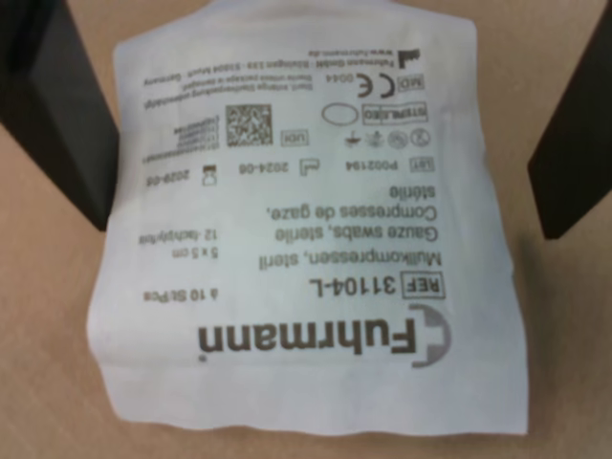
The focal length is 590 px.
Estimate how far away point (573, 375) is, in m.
0.121
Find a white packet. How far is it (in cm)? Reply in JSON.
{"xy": [307, 270], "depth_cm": 9.6}
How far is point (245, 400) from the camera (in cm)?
9.9
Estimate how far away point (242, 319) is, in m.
0.095
